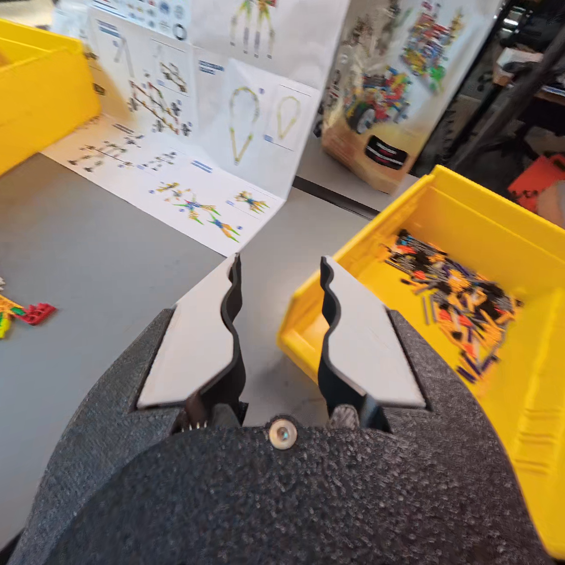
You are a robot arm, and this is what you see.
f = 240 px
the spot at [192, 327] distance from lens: 85 mm
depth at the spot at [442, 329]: 287 mm
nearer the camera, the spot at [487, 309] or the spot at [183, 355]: the spot at [183, 355]
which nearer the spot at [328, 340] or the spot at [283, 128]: the spot at [328, 340]
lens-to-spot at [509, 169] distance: 1911 mm
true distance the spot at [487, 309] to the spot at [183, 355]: 376 mm
